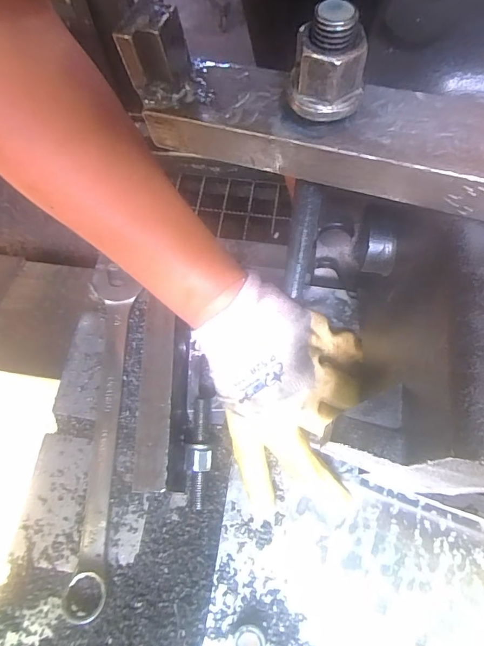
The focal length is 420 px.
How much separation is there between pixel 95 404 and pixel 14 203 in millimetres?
1226

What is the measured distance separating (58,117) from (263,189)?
957mm

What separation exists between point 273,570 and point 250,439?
3.66 inches

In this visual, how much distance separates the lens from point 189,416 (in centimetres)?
37.2

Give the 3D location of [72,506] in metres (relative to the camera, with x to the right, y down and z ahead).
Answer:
(-0.147, 0.158, 0.365)

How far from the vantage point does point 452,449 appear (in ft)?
0.501

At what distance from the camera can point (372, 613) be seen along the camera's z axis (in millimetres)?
293

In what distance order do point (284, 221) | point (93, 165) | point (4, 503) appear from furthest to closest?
point (284, 221) → point (4, 503) → point (93, 165)

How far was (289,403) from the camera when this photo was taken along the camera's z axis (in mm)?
293

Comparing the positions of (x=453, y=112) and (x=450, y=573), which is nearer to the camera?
(x=453, y=112)

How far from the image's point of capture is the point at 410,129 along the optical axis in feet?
0.562

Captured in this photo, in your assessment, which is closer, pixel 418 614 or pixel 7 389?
pixel 418 614

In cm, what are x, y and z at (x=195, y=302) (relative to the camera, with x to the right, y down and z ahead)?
(-3.5, -1.5, 31.4)

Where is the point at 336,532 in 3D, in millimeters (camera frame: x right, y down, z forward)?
(71, 155, 315)

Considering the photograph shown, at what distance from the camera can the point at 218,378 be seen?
0.335 m

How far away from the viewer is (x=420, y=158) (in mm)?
165

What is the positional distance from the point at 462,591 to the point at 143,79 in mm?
375

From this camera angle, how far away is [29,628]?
33.2 centimetres

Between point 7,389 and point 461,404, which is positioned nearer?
point 461,404

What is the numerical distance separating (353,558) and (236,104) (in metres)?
0.306

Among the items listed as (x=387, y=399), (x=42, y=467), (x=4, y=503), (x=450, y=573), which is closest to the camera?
(x=387, y=399)

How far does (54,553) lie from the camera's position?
0.352 metres

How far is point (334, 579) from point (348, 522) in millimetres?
39
